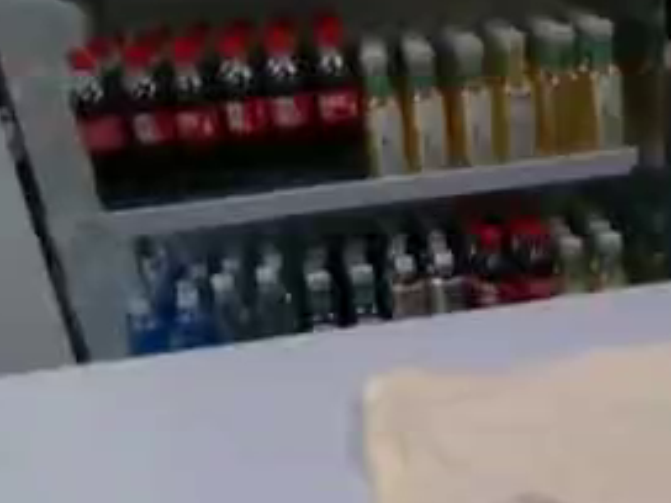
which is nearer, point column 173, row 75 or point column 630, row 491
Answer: point column 630, row 491
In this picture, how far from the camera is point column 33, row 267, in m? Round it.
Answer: 2.0
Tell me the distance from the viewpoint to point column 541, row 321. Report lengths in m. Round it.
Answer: 0.6
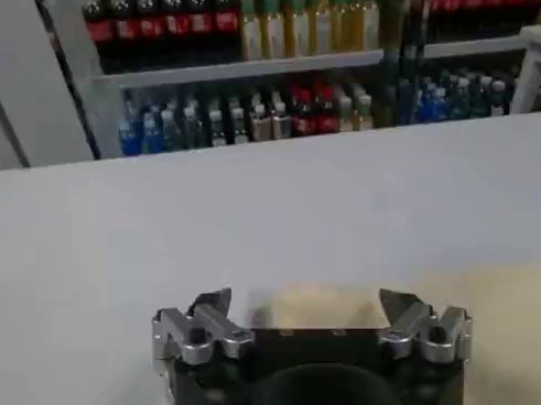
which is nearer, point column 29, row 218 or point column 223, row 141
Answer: point column 29, row 218
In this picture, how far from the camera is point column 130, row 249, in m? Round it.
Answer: 0.3
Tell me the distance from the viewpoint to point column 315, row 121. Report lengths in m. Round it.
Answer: 1.2
